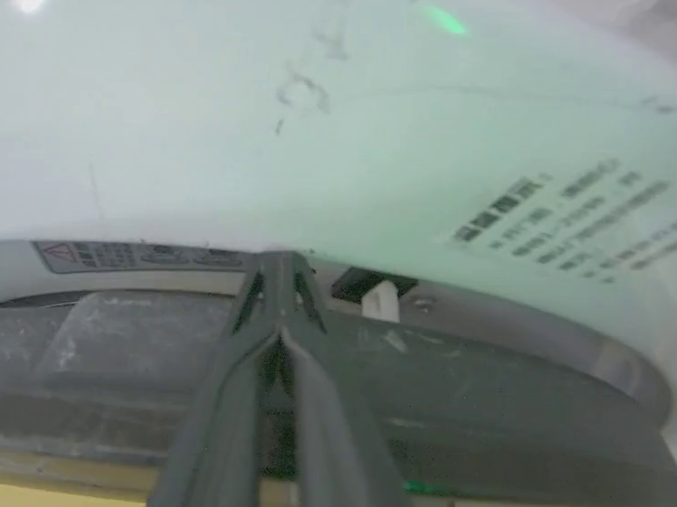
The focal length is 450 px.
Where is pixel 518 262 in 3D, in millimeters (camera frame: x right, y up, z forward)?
(38, -2, 103)

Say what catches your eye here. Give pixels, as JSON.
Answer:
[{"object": "small latch", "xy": [378, 295]}]

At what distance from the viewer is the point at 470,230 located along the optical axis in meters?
0.093

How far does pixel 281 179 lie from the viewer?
7.9 centimetres

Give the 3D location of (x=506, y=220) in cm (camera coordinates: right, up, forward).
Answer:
(3.2, 0.7, 9.0)

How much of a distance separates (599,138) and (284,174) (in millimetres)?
50

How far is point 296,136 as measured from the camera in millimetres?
71

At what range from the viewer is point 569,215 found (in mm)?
90

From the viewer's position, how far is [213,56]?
0.192ft

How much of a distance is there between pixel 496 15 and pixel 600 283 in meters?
0.075

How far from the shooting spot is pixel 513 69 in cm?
6.4

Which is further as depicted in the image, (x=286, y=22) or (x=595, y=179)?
(x=595, y=179)

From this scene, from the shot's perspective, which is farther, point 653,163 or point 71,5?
point 653,163

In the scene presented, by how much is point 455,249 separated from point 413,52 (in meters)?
0.048

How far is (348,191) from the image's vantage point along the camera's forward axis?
0.083 metres

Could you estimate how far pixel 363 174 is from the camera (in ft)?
0.260
